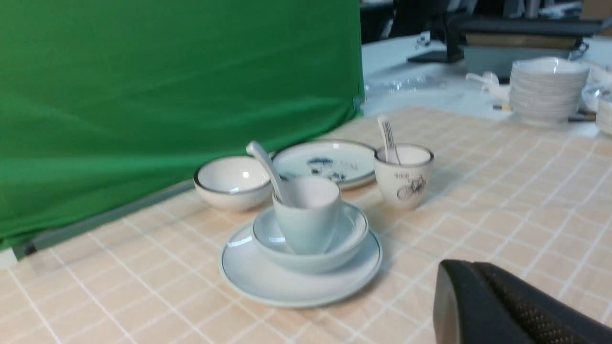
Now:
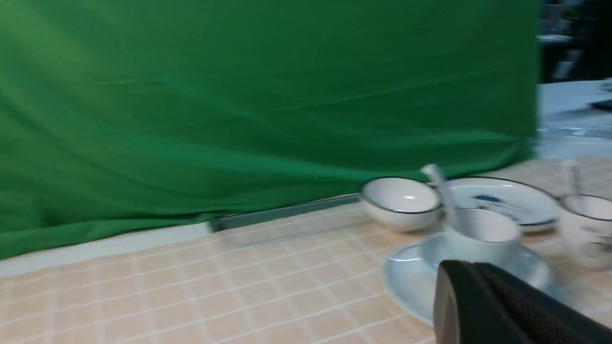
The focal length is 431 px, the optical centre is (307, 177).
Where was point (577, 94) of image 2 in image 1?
[398, 51]
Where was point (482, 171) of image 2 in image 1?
[316, 134]
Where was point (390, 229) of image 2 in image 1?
[229, 211]
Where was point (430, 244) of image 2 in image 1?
[263, 220]
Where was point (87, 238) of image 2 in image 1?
out of view
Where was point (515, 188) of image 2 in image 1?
[343, 147]
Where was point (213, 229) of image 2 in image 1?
[20, 255]
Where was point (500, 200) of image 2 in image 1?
[331, 161]
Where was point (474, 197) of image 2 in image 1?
[308, 162]
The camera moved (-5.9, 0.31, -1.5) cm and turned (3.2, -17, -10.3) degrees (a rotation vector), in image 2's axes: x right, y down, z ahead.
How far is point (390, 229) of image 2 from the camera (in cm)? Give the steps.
In image 1: (229, 211)
Lens distortion: small
Without the rotation = (229, 211) rotated by (-3.2, 17, 10.3) degrees = (350, 232)
Parallax in x = 350 − 390 = -40 px
Pixels from centre = 350 − 307 = 43 px
Depth = (focal length × move right − pixels from centre × move ahead) ÷ parallax = (431 × (-5.9) − 43 × (-1.5)) ÷ (-40) = (-2542.9 − (-64.5)) ÷ (-40) = -2478.4 ÷ (-40) = 62.0 cm
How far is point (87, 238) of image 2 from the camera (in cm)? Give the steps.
In image 1: out of view, so can't triangulate
Depth by eye ≈ 58.1 cm
